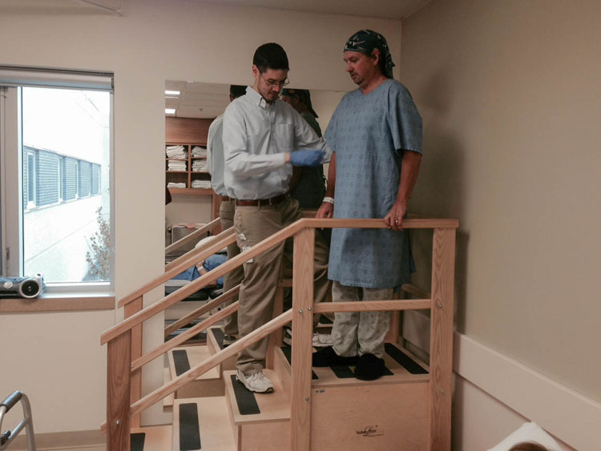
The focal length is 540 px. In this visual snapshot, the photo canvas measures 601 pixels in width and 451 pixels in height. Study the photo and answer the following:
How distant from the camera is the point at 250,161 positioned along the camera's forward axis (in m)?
2.50

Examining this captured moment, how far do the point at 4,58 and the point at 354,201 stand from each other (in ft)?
6.48

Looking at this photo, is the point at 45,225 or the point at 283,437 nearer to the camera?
the point at 283,437

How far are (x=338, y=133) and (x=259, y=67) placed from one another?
1.64ft

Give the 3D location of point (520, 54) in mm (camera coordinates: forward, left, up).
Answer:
(2103, -867, 676)

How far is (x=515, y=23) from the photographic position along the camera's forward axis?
2.13m

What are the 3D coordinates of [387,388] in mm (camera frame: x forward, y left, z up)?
(2377, -385, -719)

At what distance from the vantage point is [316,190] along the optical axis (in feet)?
10.1

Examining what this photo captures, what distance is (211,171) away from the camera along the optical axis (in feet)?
9.89

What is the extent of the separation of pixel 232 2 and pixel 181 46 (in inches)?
14.7

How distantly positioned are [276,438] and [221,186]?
53.5 inches

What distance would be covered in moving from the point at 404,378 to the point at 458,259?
0.61 metres

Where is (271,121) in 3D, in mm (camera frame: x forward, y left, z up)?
(2716, 147, 526)

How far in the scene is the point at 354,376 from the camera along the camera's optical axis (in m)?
2.41

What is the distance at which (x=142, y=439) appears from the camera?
289 centimetres

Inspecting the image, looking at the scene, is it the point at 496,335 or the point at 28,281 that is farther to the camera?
the point at 28,281

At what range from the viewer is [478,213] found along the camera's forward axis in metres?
2.38

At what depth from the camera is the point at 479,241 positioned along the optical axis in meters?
2.38

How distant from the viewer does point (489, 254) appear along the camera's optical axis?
2.31 meters

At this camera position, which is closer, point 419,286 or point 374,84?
point 374,84

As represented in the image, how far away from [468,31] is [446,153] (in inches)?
22.7
